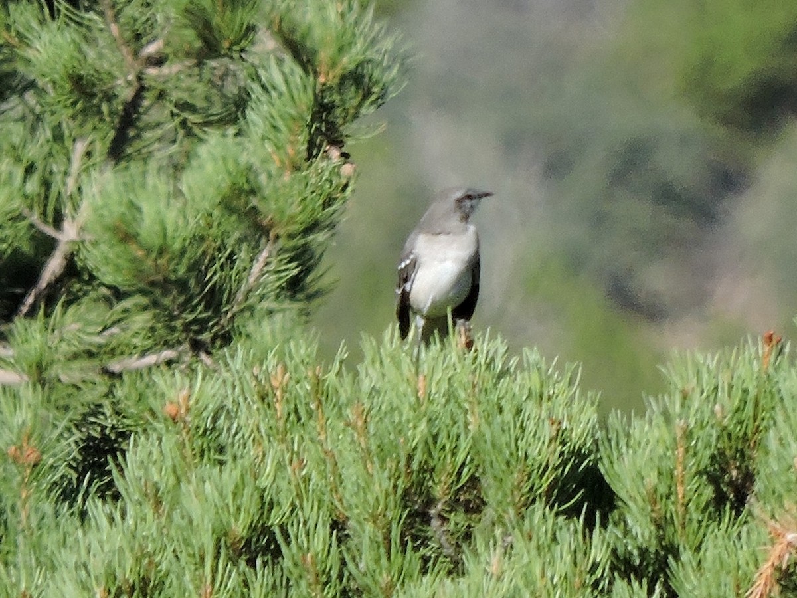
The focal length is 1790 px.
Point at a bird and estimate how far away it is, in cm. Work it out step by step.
Location: (441, 266)
Edge pixels: (418, 343), (461, 187)
Size in pixels = sqrt((461 - 418)^2 + (343 - 187)^2) = 162 px
Actual size ≈ 12.5 cm
Distance from the camera = focal length * actual size / size in pixels = 1790 * 12.5 / 162 = 138.1 cm
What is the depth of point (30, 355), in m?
0.86
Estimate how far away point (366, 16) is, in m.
0.88
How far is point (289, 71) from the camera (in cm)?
87.1
